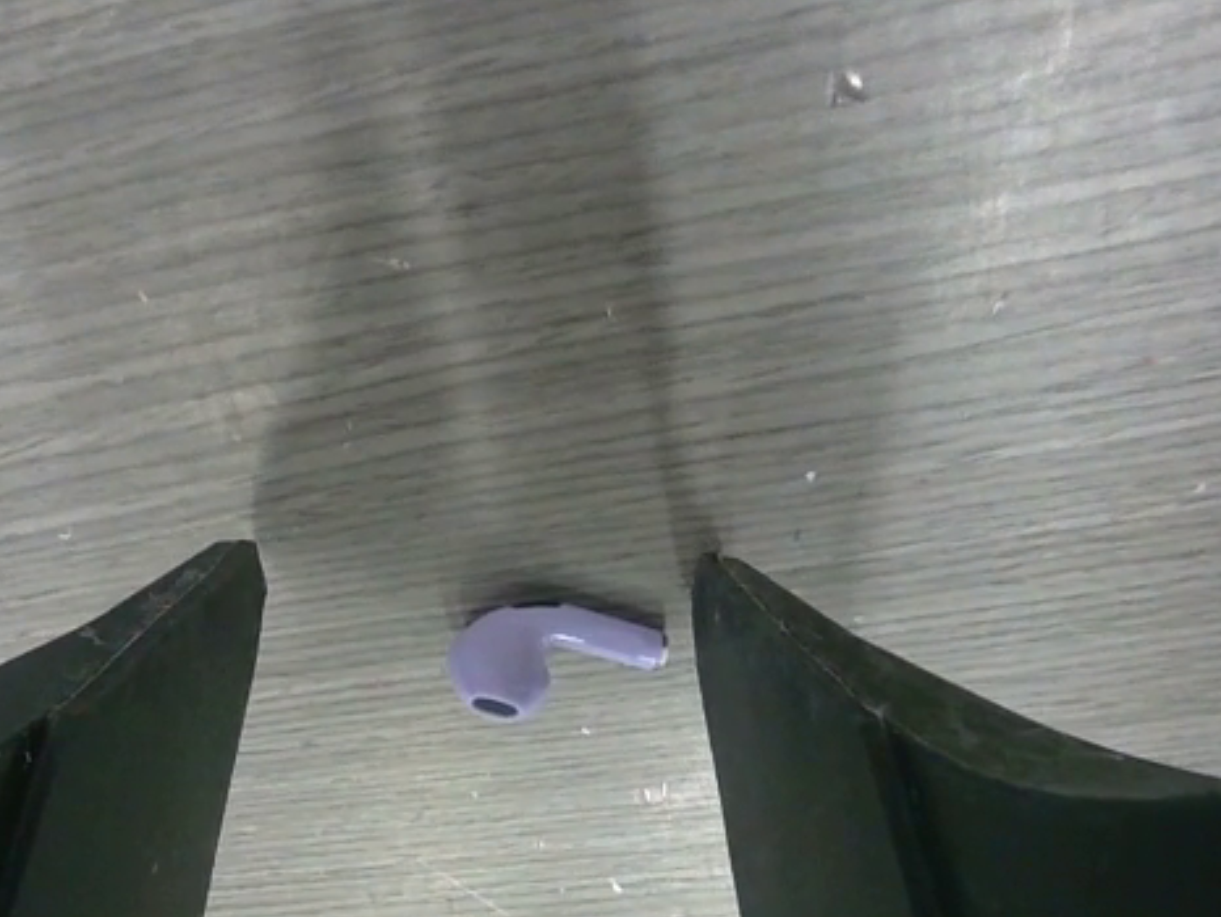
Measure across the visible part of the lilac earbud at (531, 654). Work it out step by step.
Real size ≈ 2.7 cm
Opposite edges: (453, 684), (623, 621)
Size in the image = √((623 − 453)² + (684 − 621)²) = 181 px
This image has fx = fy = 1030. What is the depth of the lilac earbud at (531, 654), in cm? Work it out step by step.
Depth = focal length × real size / size in the image = 1030 × 2.7 / 181 = 15.4 cm
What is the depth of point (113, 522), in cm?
15.7
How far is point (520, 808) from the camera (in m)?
0.175
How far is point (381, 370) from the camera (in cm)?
14.3
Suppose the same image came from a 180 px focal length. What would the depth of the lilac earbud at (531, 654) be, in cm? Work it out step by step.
Depth = focal length × real size / size in the image = 180 × 2.7 / 181 = 2.7 cm
